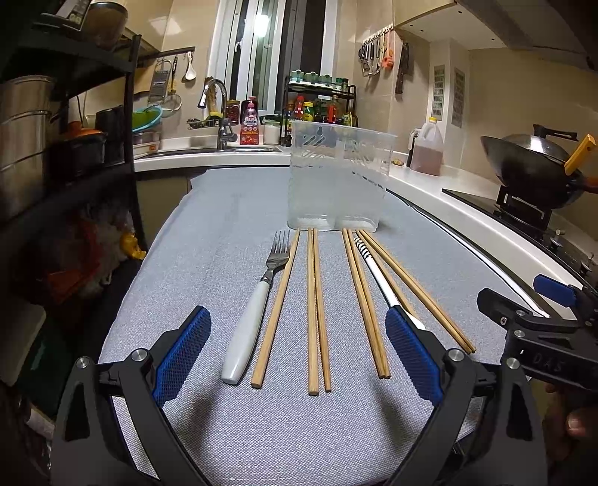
measured depth of the spot at pixel 144,370:
0.055 m
the spot at pixel 230,390 range from camera:
0.116 m
camera range to the spot at pixel 363,286:
0.217 m
nearer to lens (the spot at pixel 475,123 / the spot at pixel 205,187):
The spot at pixel 205,187
spatial distance the spot at pixel 485,321 to the spot at pixel 144,370:
0.277 m
measured depth of the spot at pixel 384,280:
0.226 m
